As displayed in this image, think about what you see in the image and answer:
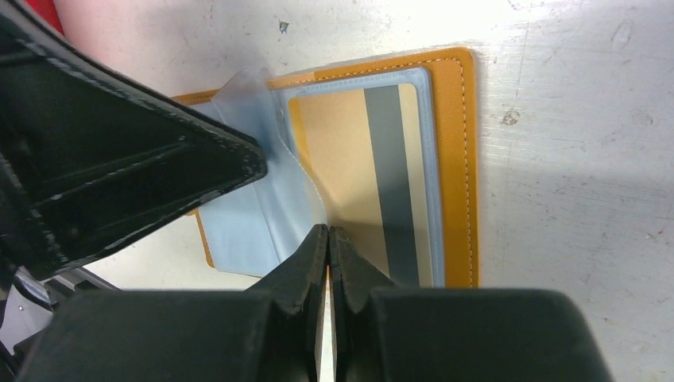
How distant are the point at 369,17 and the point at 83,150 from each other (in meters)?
0.106

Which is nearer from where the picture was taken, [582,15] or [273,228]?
[582,15]

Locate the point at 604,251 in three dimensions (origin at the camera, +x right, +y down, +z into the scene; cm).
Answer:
(8.6, 1.9, 10.8)

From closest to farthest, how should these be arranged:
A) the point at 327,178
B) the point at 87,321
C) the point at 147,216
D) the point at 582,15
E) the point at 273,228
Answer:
the point at 87,321 < the point at 582,15 < the point at 147,216 < the point at 327,178 < the point at 273,228

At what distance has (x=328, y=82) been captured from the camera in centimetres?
13.6

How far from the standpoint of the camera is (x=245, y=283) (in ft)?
0.706

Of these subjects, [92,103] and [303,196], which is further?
[303,196]

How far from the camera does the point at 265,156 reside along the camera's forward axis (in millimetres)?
161

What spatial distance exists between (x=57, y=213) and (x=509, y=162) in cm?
14.6

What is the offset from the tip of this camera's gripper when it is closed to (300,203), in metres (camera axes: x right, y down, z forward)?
(-0.013, -0.012, 0.013)

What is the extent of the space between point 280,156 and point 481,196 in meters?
0.087

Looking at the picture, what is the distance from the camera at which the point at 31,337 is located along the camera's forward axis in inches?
13.94

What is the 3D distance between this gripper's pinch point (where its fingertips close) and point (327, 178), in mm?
23

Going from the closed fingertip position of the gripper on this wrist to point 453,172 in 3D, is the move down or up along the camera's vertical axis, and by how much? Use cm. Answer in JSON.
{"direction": "up", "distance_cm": 2.5}

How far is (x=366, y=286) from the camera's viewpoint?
0.082 metres

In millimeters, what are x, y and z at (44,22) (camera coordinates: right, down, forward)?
(-97, -56, 114)

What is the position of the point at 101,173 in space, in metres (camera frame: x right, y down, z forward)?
(-0.077, -0.006, 0.113)

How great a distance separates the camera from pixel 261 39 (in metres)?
0.149

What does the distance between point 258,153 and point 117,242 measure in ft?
0.202

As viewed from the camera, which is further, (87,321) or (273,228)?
(273,228)

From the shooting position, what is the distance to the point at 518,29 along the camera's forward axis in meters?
0.101

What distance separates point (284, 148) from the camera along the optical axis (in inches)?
6.14

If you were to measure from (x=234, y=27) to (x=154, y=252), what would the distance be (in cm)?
19.1

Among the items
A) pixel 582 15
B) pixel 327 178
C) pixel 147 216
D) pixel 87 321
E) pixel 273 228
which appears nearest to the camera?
pixel 87 321

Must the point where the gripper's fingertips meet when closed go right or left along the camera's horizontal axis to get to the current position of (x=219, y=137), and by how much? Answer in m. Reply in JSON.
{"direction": "left", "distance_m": 0.042}

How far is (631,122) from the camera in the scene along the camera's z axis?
0.094 m
